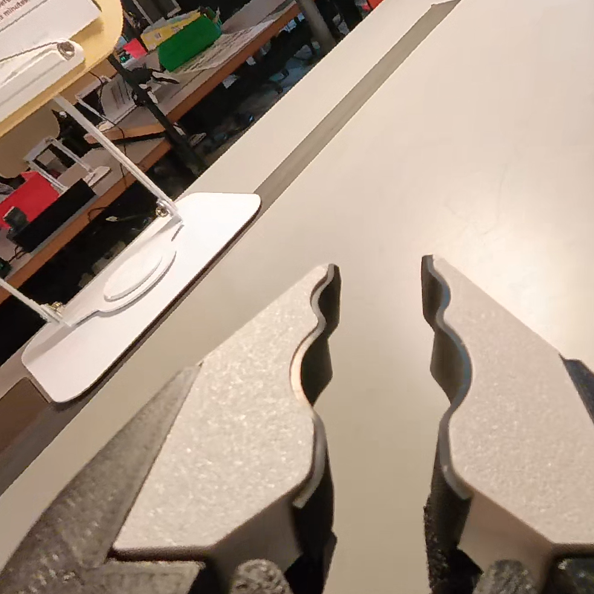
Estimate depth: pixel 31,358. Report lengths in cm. It's roughly 47.7 centimeters from the lens.
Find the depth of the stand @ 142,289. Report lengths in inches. I'd say 17.1 inches.
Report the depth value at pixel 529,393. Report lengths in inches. Roughly 3.2 inches.
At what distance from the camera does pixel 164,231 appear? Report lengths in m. Pixel 164,231 sits about 0.505 meters away.
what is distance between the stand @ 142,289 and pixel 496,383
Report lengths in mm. Somewhere around 384 millimeters.
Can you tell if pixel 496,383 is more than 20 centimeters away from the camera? no
